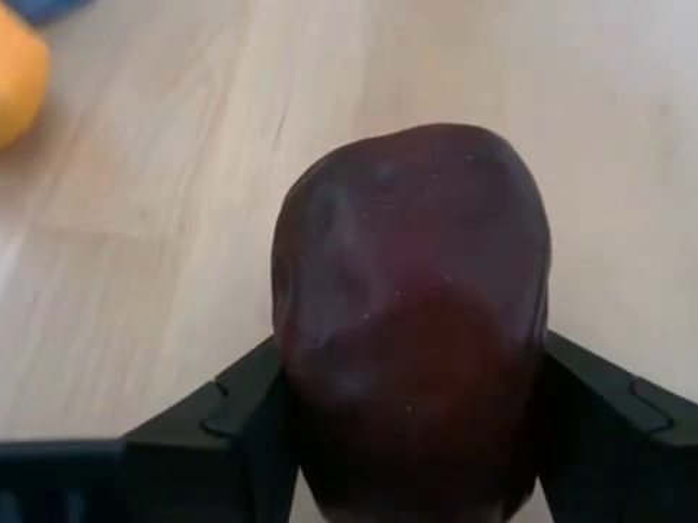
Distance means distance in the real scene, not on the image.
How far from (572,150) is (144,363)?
6.08 inches

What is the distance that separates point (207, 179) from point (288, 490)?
0.341ft

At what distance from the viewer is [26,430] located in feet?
0.40

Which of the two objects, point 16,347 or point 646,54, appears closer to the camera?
point 16,347

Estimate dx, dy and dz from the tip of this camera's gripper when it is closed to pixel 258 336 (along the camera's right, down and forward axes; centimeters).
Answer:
(-4.0, 0.3, 2.5)

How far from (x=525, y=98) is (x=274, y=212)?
104 millimetres

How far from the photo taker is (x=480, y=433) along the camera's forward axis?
71 mm

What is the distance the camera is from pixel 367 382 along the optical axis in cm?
7.0

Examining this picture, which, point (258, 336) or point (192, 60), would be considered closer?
point (258, 336)

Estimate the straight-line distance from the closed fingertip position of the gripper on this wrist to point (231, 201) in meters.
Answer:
0.08

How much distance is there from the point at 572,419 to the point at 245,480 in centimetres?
5.1

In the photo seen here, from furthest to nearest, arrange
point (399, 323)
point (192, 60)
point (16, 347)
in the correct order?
point (192, 60) → point (16, 347) → point (399, 323)

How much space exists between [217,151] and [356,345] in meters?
0.11

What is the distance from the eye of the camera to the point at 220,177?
0.15 metres

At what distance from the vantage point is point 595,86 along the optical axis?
17.9cm

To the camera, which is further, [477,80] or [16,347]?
[477,80]

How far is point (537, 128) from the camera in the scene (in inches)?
6.63

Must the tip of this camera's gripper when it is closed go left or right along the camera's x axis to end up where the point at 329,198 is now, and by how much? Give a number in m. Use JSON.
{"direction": "left", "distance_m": 0.018}

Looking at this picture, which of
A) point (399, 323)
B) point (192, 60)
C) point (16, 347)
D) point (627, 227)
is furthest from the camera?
point (192, 60)

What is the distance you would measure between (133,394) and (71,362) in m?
0.02

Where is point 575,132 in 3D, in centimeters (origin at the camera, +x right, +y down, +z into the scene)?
(8.3, -4.7, 16.8)

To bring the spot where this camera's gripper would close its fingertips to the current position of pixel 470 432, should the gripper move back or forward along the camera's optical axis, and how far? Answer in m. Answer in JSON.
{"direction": "back", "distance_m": 0.038}

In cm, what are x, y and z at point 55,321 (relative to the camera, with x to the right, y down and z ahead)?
(-8.1, 1.7, 13.3)

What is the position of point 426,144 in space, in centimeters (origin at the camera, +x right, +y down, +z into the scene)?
(1.3, -2.0, 7.9)

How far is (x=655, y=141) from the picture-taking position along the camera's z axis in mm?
168

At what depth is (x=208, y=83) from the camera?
17.2 centimetres

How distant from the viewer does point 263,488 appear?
7.0 centimetres
